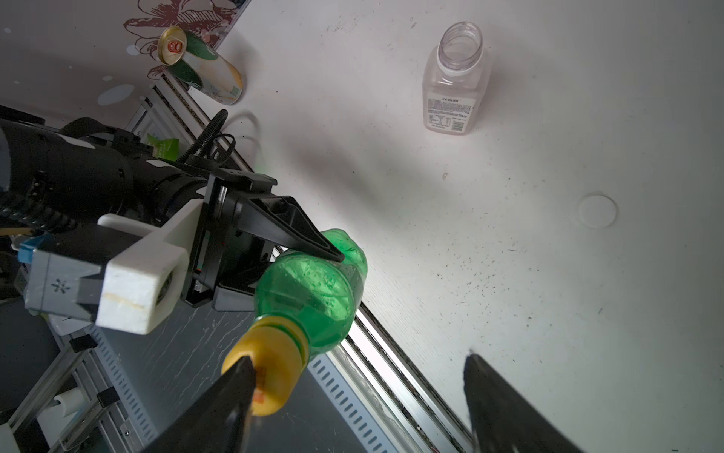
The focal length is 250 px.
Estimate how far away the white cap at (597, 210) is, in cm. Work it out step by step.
Real size ≈ 4.2 cm
Edge pixels: (597, 193), (597, 228)
Size in pixels = 228 - 193 = 35 px
Depth = focal length × real size / size in pixels = 250 × 4.2 / 35 = 30.0 cm
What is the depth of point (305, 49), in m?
0.438
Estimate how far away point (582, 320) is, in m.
0.324
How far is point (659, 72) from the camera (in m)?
0.313
